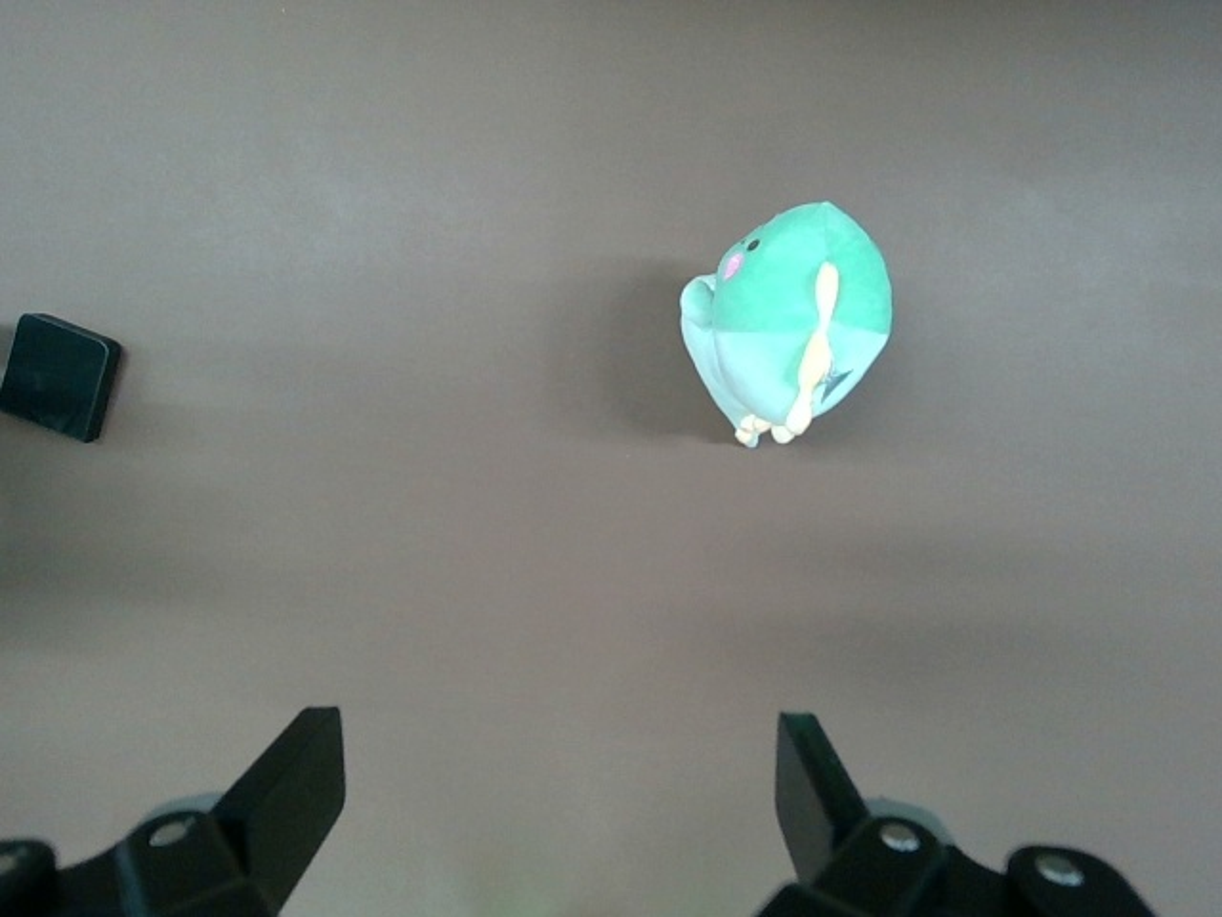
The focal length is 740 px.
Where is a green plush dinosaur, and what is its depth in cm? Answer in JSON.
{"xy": [787, 325], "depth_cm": 40.6}
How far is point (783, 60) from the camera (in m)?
0.55
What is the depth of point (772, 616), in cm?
61.7
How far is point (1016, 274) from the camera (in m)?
0.57
